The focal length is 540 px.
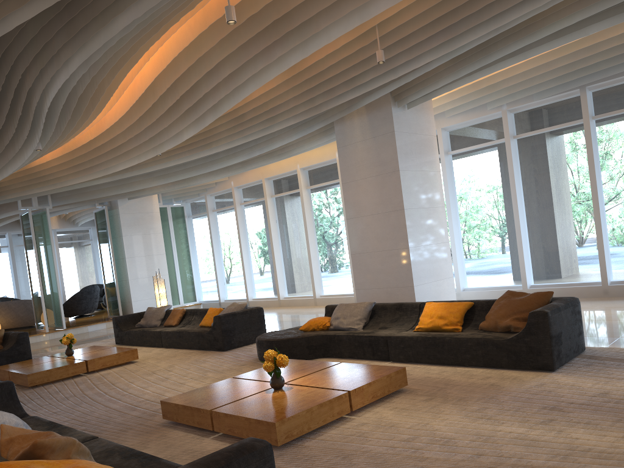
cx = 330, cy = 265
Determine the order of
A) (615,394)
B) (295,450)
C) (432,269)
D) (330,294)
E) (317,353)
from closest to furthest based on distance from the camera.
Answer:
1. (295,450)
2. (615,394)
3. (317,353)
4. (432,269)
5. (330,294)

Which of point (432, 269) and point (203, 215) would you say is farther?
point (203, 215)

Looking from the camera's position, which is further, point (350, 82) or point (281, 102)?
point (281, 102)

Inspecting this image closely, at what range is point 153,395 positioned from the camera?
240 inches

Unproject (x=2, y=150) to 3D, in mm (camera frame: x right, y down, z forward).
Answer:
(-5328, -1868, 8779)

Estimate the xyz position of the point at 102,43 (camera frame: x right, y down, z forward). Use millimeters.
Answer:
(-2066, -2008, 4895)

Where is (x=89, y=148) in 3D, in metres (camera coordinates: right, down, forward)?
(-4.59, -2.21, 10.28)

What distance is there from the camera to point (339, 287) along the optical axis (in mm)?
13432

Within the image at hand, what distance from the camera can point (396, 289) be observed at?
8926mm

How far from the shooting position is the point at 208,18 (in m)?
5.75

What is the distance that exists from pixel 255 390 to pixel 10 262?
1880 cm

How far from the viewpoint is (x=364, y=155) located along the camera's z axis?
9.08 m

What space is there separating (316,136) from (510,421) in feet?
26.0

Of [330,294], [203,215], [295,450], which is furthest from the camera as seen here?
[203,215]

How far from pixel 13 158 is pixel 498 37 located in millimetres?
8296

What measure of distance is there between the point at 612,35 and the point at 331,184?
22.9 feet

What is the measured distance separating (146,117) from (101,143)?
1671 millimetres

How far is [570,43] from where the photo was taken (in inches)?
316

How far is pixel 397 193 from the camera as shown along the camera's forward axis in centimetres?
870

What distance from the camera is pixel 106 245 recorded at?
15.5 meters

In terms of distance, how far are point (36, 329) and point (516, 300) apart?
1335 cm

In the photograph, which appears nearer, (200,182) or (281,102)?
(281,102)

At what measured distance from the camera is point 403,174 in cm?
869
